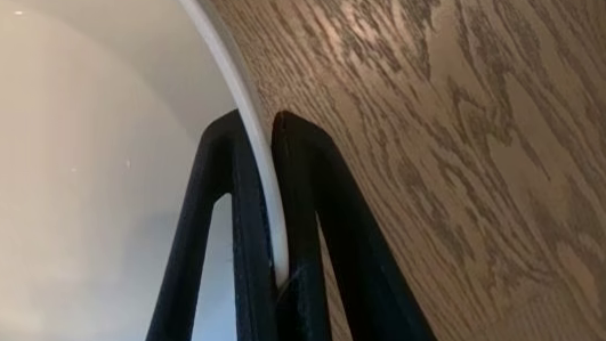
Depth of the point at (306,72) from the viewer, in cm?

61.2

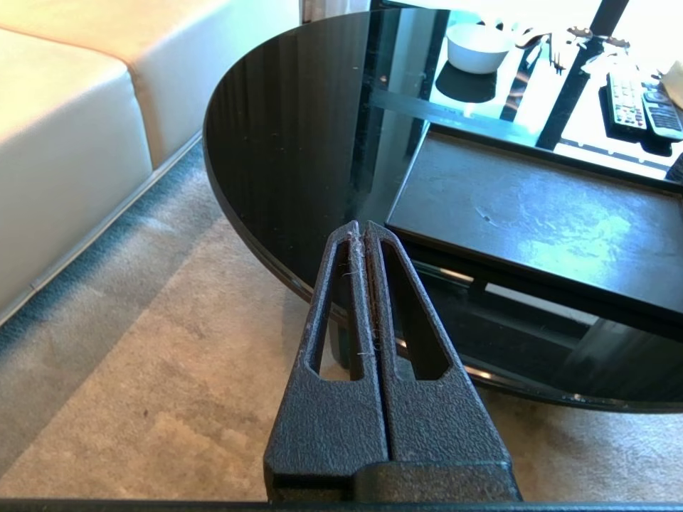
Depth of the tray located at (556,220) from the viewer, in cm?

57.4

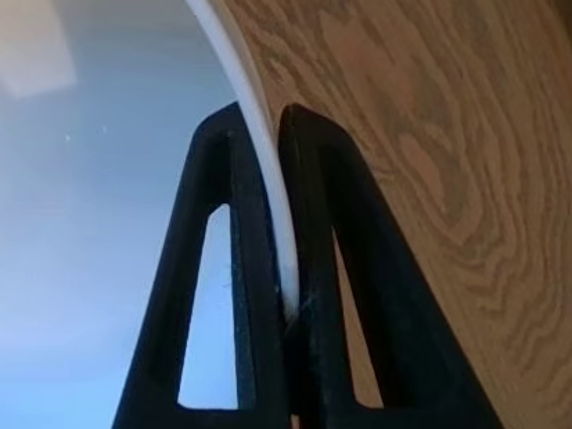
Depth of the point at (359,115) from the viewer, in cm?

62.1

